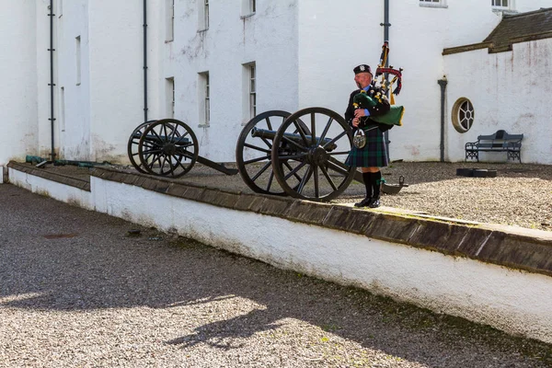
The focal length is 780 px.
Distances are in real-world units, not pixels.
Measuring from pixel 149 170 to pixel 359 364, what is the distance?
28.3 ft

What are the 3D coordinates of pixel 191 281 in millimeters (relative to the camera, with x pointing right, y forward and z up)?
(-792, 7316, -922)

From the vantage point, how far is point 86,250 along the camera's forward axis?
9.56 m

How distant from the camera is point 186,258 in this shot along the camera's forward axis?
8.62m

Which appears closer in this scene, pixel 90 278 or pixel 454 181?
pixel 90 278

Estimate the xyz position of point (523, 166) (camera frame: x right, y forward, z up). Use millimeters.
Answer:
(4918, 15422, 338)

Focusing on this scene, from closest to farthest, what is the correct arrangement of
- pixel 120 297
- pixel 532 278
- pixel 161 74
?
pixel 532 278 < pixel 120 297 < pixel 161 74

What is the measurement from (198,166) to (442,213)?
1063 cm

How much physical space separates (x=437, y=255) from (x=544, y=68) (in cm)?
1213

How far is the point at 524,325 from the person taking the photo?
479 cm

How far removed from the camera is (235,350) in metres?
4.93

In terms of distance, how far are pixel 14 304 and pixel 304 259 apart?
8.37ft

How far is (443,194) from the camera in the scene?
956 cm

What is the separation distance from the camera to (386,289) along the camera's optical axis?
6035 mm

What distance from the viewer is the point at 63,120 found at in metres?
27.9

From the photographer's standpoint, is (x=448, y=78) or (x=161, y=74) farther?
(x=161, y=74)

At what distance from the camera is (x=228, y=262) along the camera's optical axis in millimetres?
8141

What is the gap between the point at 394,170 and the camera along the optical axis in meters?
14.8

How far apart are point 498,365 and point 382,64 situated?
3915mm

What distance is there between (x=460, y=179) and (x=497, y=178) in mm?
712

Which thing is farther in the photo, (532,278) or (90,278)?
(90,278)

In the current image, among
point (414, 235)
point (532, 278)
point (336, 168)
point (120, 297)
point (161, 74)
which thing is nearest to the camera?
point (532, 278)

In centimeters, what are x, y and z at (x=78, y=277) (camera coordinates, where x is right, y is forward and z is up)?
(-195, 770, -92)
